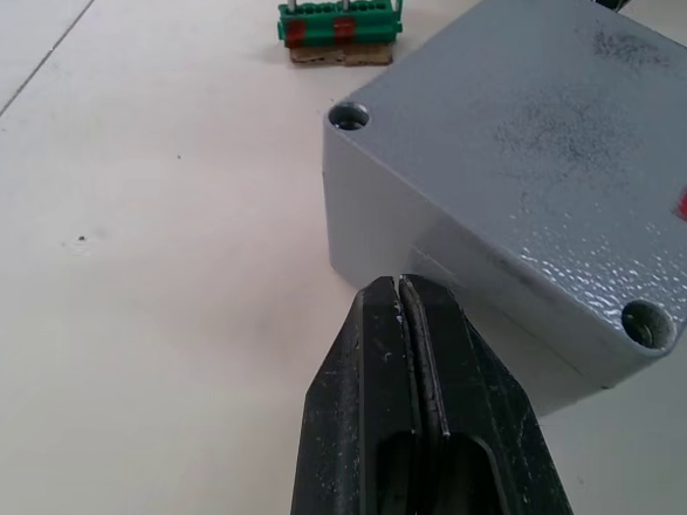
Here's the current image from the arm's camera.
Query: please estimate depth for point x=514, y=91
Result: 96 millimetres
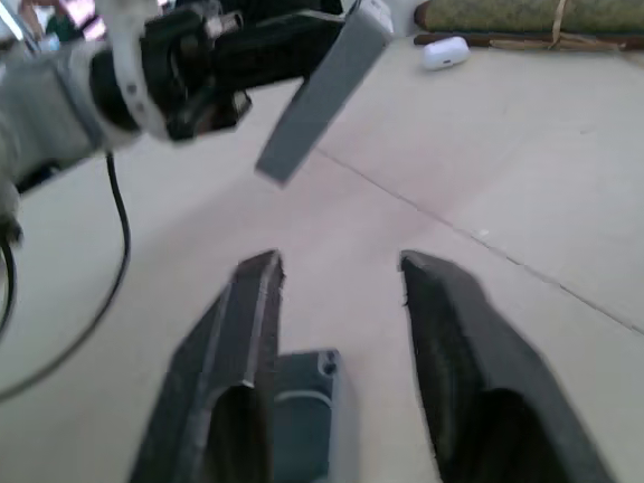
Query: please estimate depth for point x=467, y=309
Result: 72 millimetres
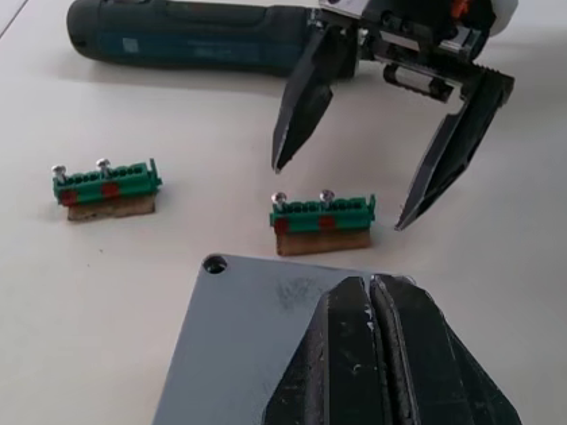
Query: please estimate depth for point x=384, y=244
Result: 243 millimetres
